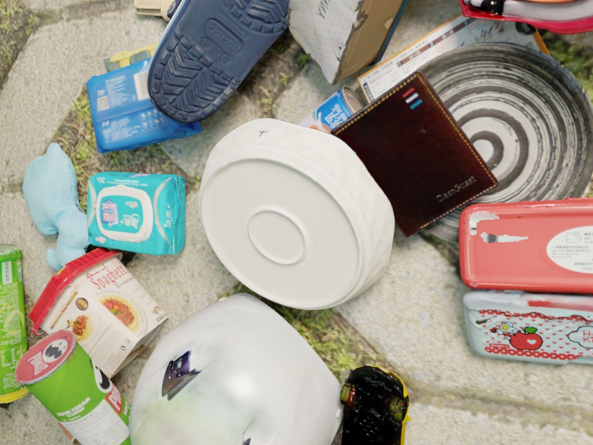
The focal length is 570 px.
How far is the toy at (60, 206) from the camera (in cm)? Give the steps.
Edges: (50, 143), (78, 257)
Actual size ~ 15.4 cm
Apparent size = sqrt((78 - 50)**2 + (257 - 143)**2) = 117 px
Distance from the camera = focal length * actual size / apparent size = 570 * 15.4 / 117 = 75.0 cm
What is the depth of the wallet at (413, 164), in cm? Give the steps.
Edges: (375, 100), (453, 211)
Actual size ~ 11.8 cm
Apparent size = sqrt((453 - 375)**2 + (211 - 100)**2) = 136 px
Distance from the camera = focal length * actual size / apparent size = 570 * 11.8 / 136 = 49.5 cm
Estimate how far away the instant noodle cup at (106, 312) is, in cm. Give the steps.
Edges: (32, 333), (121, 253)
Actual size ~ 14.6 cm
Apparent size = sqrt((121 - 32)**2 + (333 - 253)**2) = 120 px
Distance from the camera = focal length * actual size / apparent size = 570 * 14.6 / 120 = 69.3 cm
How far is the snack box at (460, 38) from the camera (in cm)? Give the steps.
Edges: (358, 82), (538, 33)
Actual size ~ 16.7 cm
Apparent size = sqrt((538 - 358)**2 + (82 - 33)**2) = 187 px
Distance from the camera = focal length * actual size / apparent size = 570 * 16.7 / 187 = 50.9 cm
